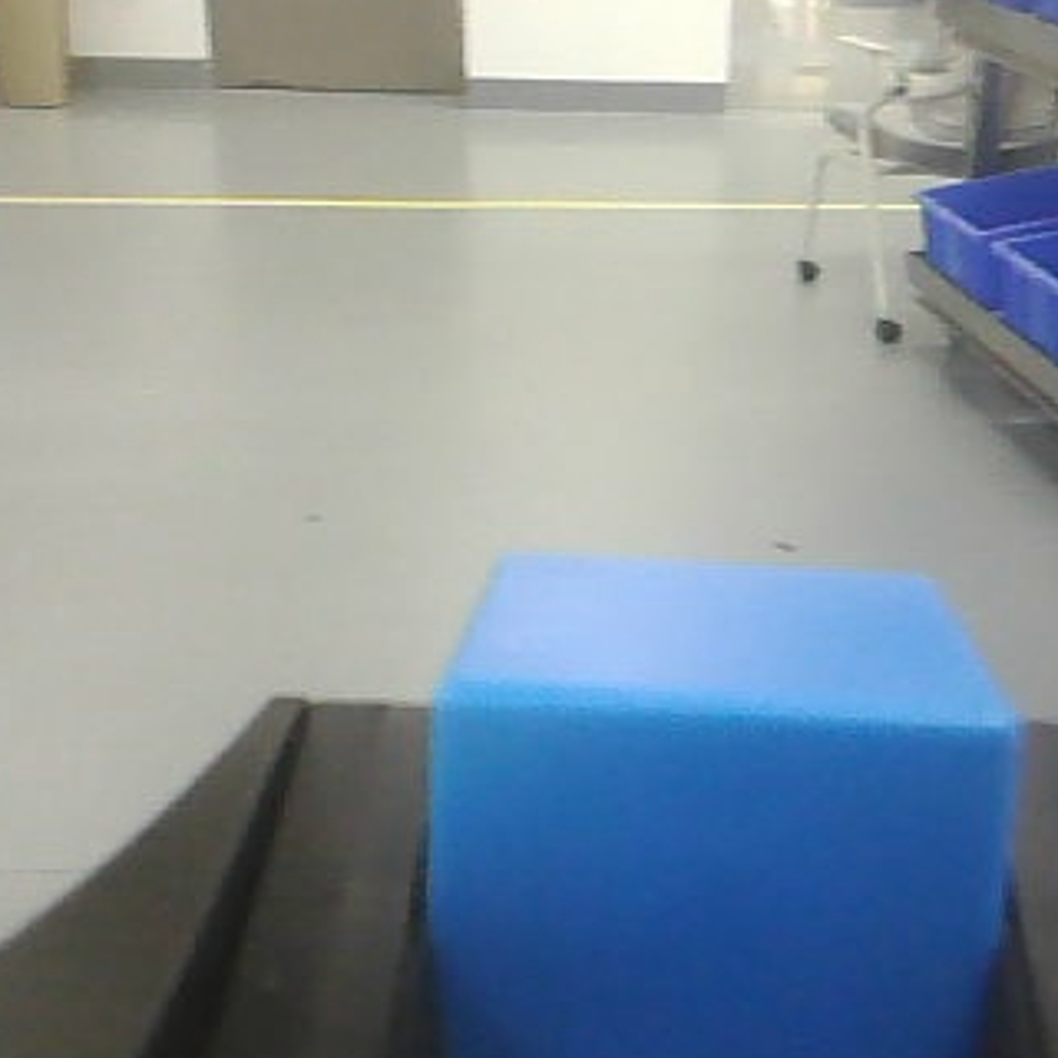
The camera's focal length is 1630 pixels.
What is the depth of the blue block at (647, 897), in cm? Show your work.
True span ~ 3.3 cm
Edge pixels: (433, 887), (1001, 914)
Span in the image = sqrt((1001 - 433)**2 + (914 - 887)**2) = 569 px
Distance from the camera = focal length * true span / span in the image = 1630 * 3.3 / 569 = 9.5 cm
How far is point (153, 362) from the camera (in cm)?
304.7
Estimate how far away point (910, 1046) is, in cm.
9.7
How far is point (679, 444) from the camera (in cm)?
280.6
